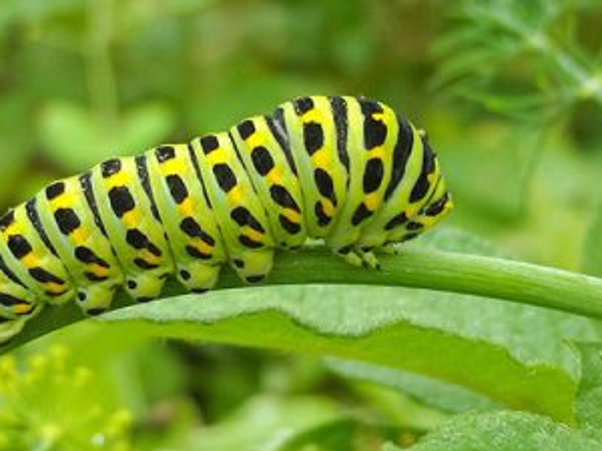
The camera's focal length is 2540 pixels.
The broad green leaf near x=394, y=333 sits 23cm from the camera.
